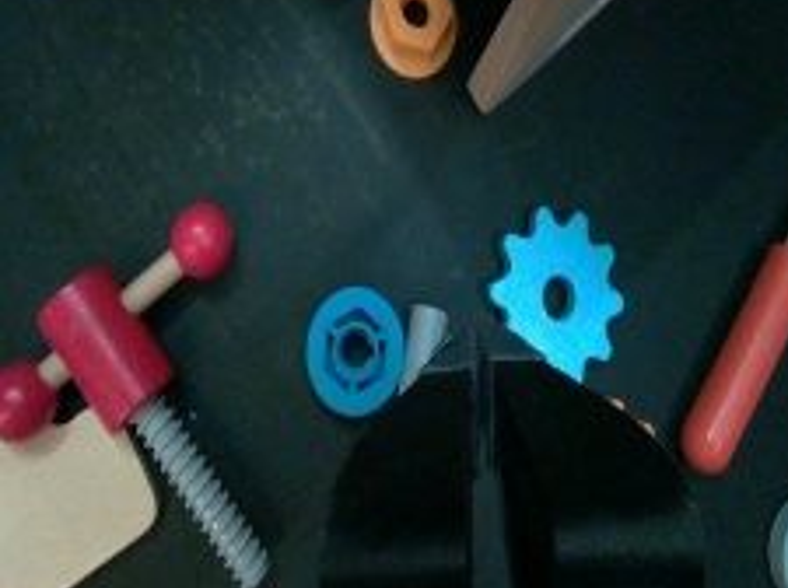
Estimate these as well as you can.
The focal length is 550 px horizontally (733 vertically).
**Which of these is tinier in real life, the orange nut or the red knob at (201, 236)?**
The red knob.

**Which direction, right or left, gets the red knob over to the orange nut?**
Right.

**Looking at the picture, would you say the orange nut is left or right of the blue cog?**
Left.

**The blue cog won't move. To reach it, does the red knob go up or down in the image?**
Down.

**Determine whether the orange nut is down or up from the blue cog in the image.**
Up.

